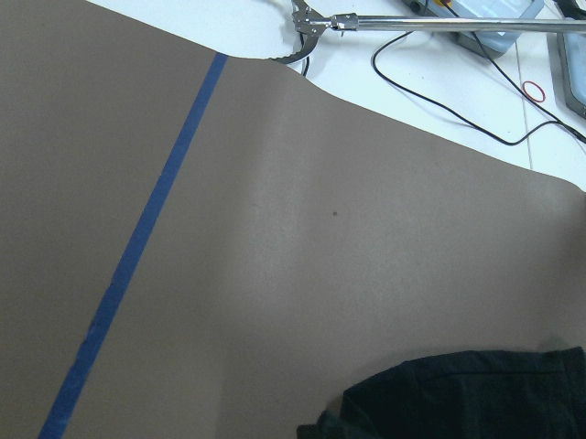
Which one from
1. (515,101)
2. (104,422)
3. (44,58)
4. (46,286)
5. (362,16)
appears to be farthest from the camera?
(515,101)

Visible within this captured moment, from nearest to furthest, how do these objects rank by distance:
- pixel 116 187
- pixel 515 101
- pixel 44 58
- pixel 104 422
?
pixel 104 422 → pixel 116 187 → pixel 44 58 → pixel 515 101

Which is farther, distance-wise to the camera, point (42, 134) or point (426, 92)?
point (426, 92)

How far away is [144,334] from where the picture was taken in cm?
23.9

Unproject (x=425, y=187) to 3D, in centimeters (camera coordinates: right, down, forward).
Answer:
(10.9, -2.8, 35.1)

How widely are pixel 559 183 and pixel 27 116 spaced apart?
44.3cm

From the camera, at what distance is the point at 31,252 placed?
24.2cm

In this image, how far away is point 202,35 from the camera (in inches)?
20.09

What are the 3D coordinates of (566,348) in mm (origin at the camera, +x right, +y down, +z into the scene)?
(205, 96, 319)

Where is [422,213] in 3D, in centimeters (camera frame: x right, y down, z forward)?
(10.2, -0.7, 33.8)

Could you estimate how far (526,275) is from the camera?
1.113 ft

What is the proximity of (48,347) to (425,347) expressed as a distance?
226mm

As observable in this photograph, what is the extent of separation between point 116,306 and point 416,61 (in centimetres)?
53.3

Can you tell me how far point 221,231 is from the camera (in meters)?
0.281

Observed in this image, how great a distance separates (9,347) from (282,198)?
184 mm

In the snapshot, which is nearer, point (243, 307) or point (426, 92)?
point (243, 307)

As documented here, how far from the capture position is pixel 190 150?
303 millimetres

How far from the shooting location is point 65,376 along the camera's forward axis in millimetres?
219

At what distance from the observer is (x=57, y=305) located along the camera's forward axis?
23.3 cm

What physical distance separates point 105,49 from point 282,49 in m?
0.265

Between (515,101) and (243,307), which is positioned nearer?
(243,307)

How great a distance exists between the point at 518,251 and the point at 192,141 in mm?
273

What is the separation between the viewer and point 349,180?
33.2 cm
